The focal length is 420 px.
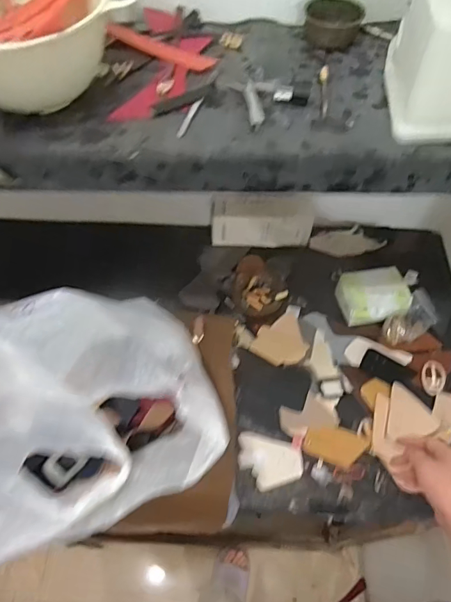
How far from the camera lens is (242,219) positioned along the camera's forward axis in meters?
0.92

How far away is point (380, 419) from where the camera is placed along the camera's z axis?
733 millimetres

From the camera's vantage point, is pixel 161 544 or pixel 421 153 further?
pixel 161 544

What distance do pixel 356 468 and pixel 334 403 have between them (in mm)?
119

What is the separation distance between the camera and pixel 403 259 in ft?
3.05

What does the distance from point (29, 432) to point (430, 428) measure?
0.65 m

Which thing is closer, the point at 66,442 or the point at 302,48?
the point at 66,442

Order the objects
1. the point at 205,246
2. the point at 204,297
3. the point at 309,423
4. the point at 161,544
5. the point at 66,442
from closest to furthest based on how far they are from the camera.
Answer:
the point at 66,442 → the point at 309,423 → the point at 204,297 → the point at 205,246 → the point at 161,544

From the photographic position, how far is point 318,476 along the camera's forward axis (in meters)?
0.68

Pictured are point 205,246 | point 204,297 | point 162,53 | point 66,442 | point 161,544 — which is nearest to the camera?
point 66,442

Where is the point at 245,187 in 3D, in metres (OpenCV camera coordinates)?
(0.025, -0.135, 0.560)

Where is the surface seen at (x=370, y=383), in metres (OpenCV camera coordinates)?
(0.271, 0.158, 0.781)

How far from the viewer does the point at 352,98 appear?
585 millimetres

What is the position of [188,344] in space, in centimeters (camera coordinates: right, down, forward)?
(-5.2, 6.4, 58.1)

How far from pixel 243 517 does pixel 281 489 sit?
67.2cm

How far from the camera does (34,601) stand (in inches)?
45.21

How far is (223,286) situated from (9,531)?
1.986ft

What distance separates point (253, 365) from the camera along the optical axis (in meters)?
0.80

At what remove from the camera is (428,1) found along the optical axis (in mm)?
485

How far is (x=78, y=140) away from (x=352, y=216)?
2.089 ft

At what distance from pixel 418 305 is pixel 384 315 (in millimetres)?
76

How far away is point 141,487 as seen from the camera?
0.44 metres

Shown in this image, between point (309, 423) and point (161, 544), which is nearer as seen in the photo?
point (309, 423)
